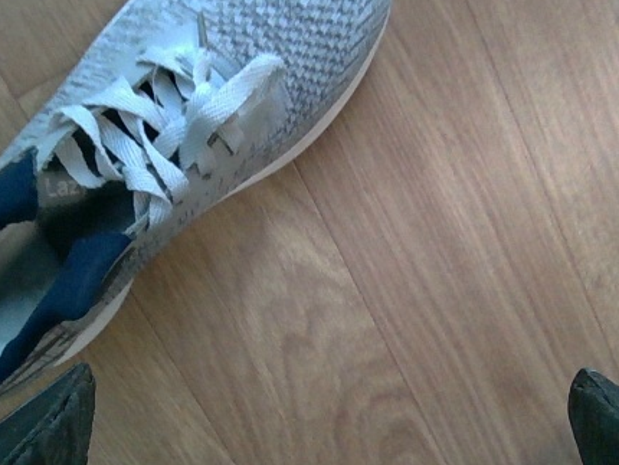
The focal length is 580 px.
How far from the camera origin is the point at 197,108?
18.1 cm

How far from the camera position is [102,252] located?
180 millimetres

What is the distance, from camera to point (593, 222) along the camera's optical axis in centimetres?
30.3

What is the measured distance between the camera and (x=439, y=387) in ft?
1.038

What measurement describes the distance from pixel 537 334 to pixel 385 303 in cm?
8.6

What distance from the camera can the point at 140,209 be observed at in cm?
19.0

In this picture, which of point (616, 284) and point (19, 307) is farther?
point (616, 284)

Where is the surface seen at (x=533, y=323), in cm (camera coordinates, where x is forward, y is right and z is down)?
(31.2, 12.0, 4.9)

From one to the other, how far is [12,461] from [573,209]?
29.2 centimetres

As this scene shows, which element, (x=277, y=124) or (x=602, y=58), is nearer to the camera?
(x=277, y=124)

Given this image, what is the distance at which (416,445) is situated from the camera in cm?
32.2

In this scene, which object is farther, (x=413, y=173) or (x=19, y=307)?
(x=413, y=173)

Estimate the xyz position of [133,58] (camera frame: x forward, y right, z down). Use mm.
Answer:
(207, -64, -63)

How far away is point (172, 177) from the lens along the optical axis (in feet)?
0.627

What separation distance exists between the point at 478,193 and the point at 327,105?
10.1 centimetres

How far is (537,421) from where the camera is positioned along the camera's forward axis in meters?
0.323

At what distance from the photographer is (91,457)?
1.028 feet

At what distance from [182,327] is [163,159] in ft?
0.443

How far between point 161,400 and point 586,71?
278 mm

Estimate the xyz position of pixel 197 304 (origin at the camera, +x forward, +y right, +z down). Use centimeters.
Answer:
(30.1, -5.9, 3.8)

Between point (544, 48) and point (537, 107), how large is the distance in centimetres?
2.8
